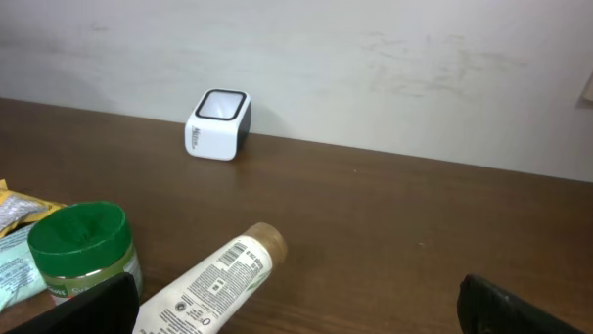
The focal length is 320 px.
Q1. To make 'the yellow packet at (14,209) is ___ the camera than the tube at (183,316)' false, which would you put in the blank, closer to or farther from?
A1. Closer to

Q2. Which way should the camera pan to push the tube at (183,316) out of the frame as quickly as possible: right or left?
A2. Right

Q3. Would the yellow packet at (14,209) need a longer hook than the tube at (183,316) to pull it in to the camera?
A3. Yes

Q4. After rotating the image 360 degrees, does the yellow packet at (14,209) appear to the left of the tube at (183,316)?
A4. Yes

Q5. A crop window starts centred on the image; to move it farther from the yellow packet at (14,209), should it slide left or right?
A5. Right

